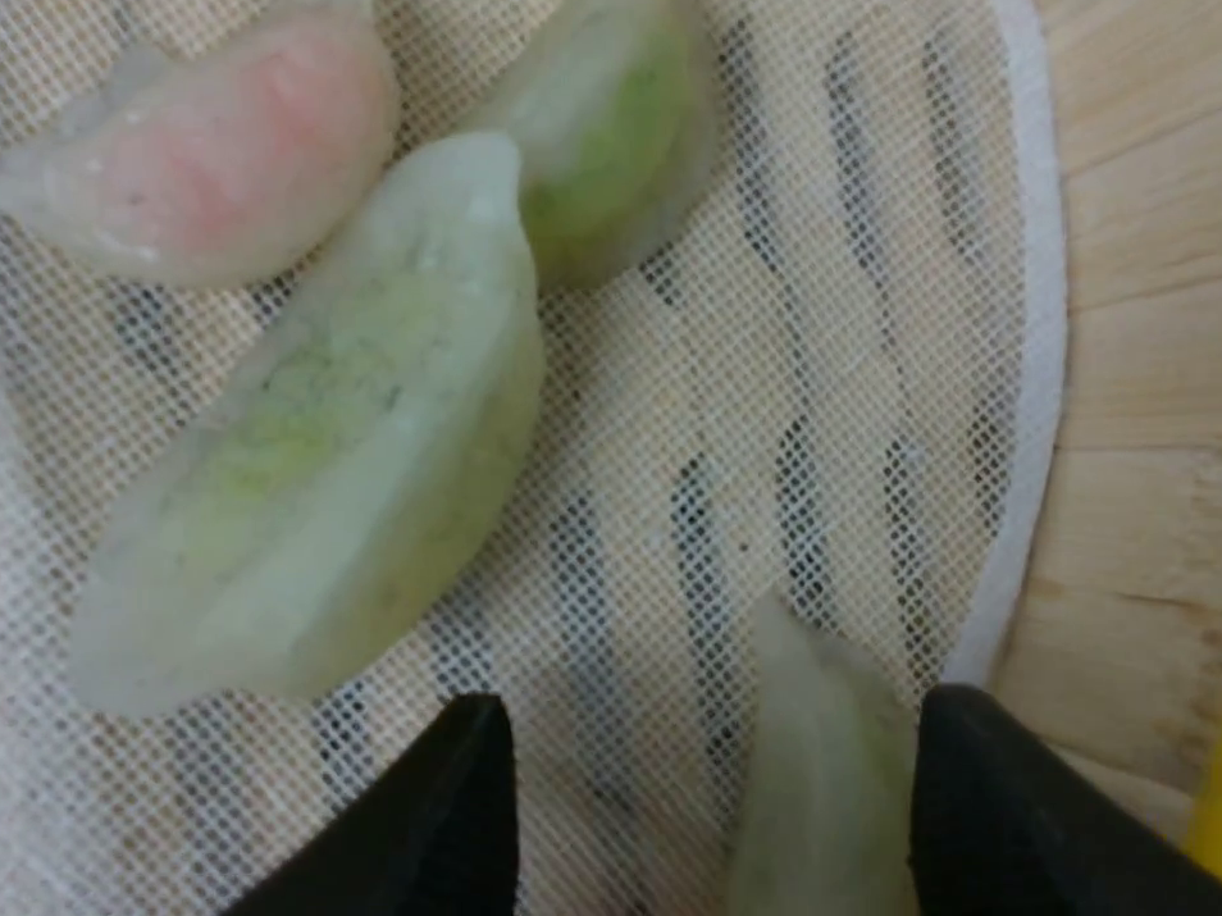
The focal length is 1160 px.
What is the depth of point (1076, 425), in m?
0.148
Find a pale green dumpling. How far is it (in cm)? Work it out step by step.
Position in the image: (304, 520)
Opposite edges: (142, 714), (527, 246)
Apparent span = √((527 - 142)² + (714 - 246)²) = 606 px
True span ≈ 6.2 cm
Distance from the camera = focal length × true span / apparent span = 1160 × 6.2 / 606 = 11.9 cm
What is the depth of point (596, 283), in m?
0.137
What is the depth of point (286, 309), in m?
0.124
